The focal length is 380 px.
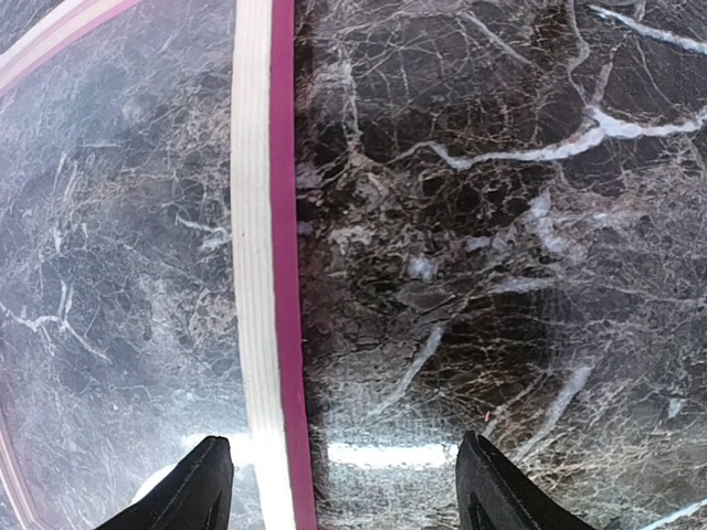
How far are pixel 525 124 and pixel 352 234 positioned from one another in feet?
0.22

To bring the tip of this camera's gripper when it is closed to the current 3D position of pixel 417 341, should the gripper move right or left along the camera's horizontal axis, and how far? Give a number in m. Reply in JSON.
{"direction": "right", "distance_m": 0.024}

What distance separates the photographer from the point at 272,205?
0.382 ft

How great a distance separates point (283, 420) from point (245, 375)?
0.80 inches

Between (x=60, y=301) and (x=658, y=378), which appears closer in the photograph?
(x=658, y=378)

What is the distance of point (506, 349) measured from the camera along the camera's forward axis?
0.11 m

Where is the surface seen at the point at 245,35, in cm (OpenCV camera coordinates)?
(-3.4, -8.0, 11.3)

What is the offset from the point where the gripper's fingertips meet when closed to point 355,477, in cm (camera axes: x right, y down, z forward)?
(0.4, 3.0, 3.8)

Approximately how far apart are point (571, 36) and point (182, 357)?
0.647 feet

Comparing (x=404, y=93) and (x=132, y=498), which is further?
(x=132, y=498)

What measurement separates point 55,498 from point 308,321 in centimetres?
30.2

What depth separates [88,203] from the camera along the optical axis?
164mm

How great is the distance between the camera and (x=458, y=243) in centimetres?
11.6

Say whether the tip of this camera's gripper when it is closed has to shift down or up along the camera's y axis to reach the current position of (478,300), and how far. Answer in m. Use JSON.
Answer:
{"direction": "up", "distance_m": 0.041}

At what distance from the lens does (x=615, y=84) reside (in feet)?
0.31

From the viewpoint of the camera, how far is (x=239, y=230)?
4.72 inches

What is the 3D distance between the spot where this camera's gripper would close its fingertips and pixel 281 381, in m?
0.04

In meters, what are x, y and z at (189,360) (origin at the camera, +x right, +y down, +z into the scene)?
(-0.066, 0.040, 0.150)

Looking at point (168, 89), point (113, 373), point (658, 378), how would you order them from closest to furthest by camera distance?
1. point (658, 378)
2. point (168, 89)
3. point (113, 373)

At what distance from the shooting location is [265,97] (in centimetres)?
11.3

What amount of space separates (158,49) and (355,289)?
14.6 cm

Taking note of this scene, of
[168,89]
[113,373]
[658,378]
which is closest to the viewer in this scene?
[658,378]

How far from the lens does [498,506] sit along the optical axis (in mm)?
68

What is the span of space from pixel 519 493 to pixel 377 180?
3.89 inches

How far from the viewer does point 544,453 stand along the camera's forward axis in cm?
11.0

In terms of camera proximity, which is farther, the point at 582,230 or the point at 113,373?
the point at 113,373

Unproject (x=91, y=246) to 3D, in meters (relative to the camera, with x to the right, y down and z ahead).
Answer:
(-0.130, -0.010, 0.165)
